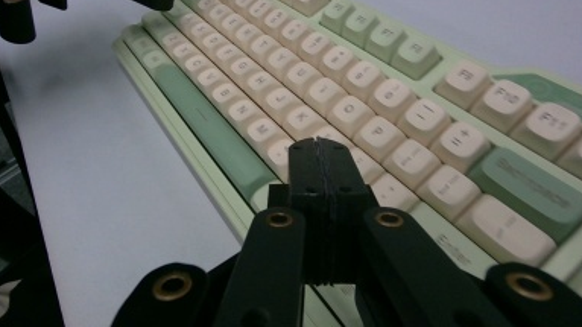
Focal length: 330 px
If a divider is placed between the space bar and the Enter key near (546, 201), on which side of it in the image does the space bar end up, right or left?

left

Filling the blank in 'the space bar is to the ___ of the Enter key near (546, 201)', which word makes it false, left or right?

right

